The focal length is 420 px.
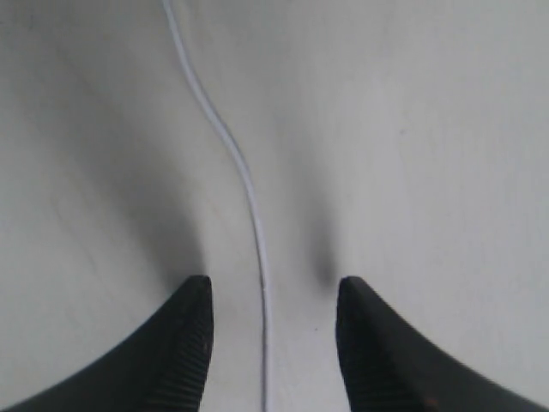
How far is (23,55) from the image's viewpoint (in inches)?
4.54

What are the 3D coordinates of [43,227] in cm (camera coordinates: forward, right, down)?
(12.0, -6.4, 1.1)

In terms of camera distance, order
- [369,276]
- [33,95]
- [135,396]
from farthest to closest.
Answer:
[369,276] → [33,95] → [135,396]

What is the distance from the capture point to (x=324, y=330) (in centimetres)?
13.6

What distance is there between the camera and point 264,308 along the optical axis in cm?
13.2

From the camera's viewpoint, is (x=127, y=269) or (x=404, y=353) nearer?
(x=404, y=353)

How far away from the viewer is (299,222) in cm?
13.2

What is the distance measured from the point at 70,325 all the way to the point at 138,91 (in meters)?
0.070

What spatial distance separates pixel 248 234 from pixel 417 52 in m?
0.078

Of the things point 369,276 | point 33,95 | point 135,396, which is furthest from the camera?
point 369,276

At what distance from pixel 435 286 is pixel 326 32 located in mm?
89

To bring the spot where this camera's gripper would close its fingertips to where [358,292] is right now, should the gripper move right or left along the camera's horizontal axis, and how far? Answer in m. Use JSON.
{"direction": "right", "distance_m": 0.019}

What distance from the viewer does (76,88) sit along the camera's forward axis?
0.118 meters

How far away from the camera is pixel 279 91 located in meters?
0.127

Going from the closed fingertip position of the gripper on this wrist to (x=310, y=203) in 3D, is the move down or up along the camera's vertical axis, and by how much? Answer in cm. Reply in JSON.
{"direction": "up", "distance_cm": 2.9}

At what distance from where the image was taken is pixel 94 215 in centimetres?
12.2

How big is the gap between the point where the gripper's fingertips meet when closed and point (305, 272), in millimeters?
18

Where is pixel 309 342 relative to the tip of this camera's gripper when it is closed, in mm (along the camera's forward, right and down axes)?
(15, 10, 15)

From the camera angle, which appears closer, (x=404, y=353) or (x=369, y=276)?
(x=404, y=353)

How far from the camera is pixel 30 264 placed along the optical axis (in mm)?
120

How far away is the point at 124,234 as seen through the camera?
0.123 m

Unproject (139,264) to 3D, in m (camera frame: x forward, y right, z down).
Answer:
(0.125, -0.039, 0.022)

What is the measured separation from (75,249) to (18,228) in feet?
0.052

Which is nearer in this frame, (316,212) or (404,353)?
(404,353)

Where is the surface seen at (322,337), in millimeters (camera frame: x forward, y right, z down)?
(136, 16, 47)

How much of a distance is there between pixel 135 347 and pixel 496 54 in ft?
0.444
